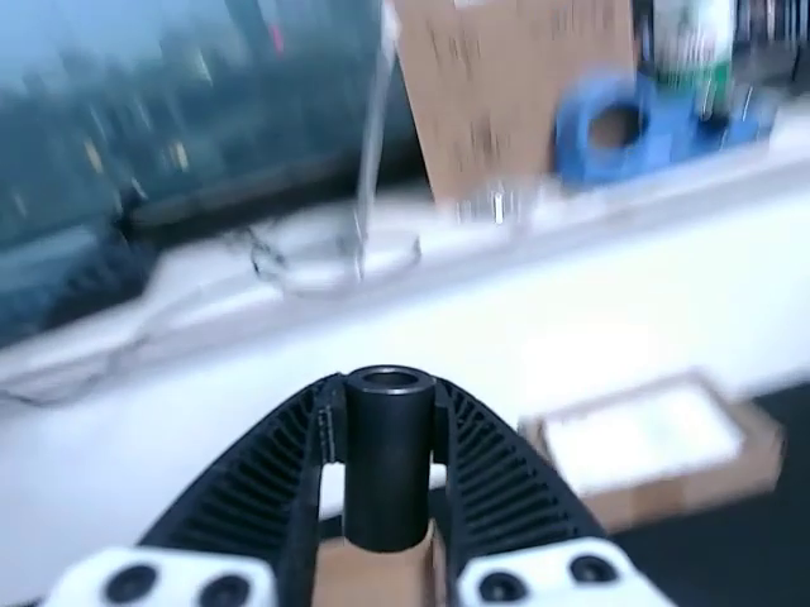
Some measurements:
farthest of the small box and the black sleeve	The small box
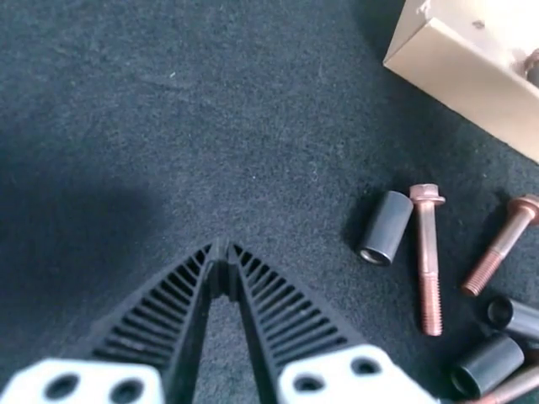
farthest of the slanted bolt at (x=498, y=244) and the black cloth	The slanted bolt
